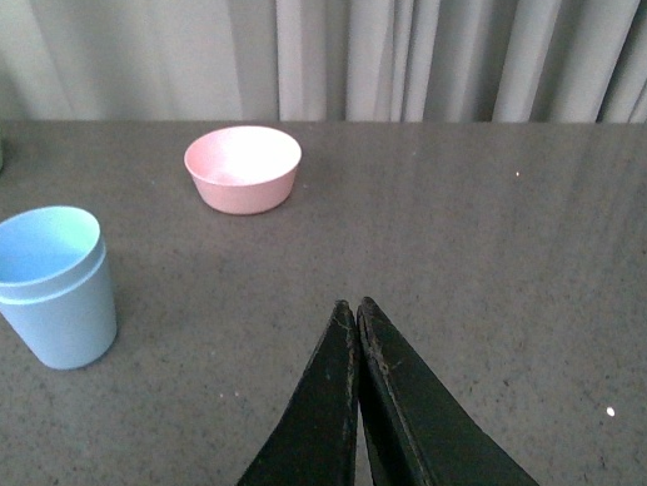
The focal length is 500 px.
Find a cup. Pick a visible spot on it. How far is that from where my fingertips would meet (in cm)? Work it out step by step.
Where the fingertips would meet: pixel (352, 312), depth: about 10.0 cm
Cup: pixel (39, 294), depth: about 29.8 cm
Forward = object depth - fingertip depth = 29.8 - 10.0 = 19.8 cm
Right of the fingertips: about -17.2 cm
Down from the fingertips: about 3.5 cm
Straight-line distance = sqrt(forward^2 + right^2 + down^2) = sqrt(19.8^2 + (-17.2)^2 + 3.5^2) = 26.5 cm
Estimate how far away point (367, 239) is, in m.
0.474
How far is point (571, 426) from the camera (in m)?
0.319
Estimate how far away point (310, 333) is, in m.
0.380
